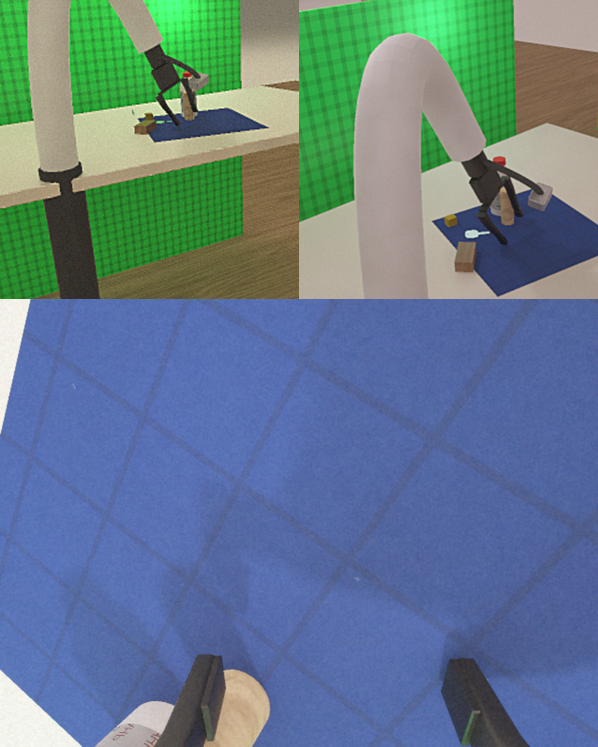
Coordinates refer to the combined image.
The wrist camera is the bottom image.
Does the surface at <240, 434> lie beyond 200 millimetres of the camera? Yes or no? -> no
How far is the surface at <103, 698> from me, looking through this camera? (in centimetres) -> 18.6 centimetres
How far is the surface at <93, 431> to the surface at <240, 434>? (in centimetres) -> 6.9 centimetres
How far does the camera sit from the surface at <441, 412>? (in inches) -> 4.2 inches
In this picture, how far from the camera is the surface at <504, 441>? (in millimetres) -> 103 millimetres
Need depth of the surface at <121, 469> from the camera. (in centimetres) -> 15.1 centimetres
